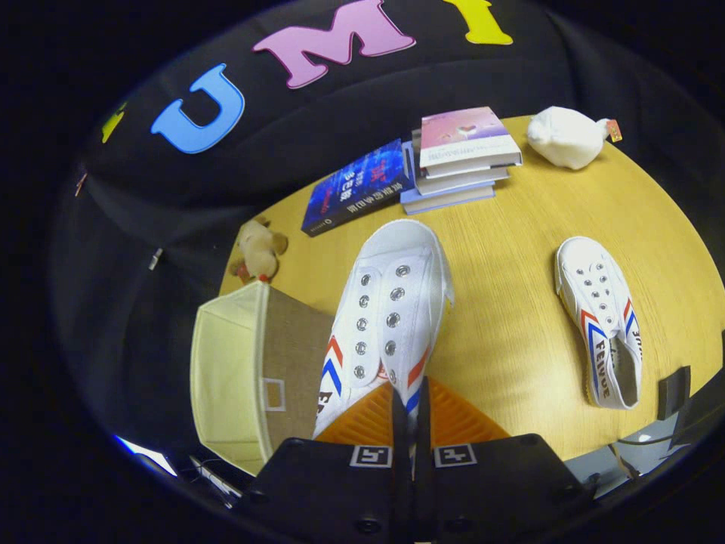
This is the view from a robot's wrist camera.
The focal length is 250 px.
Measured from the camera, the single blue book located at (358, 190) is 46.0 centimetres away.
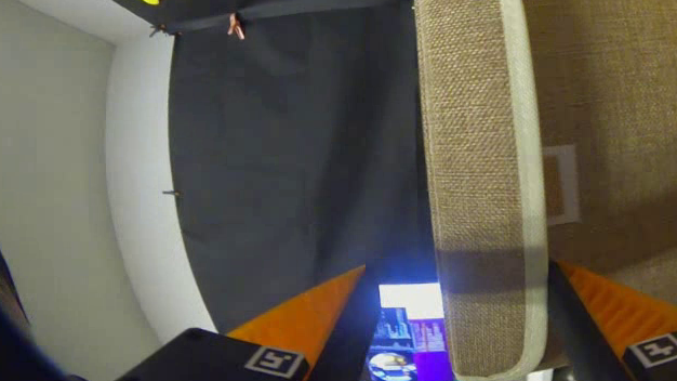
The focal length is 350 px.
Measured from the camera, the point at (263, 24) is 118.9 centimetres away.
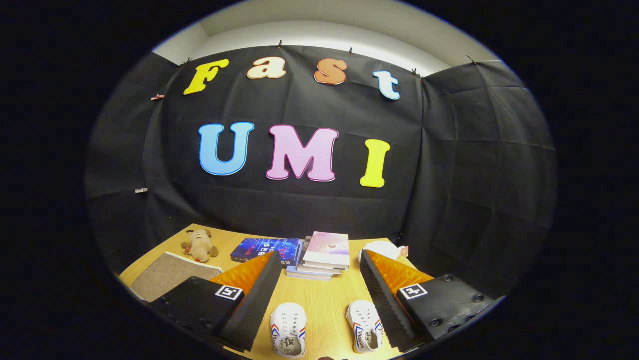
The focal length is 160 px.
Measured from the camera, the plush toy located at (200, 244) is 49.8 centimetres away.
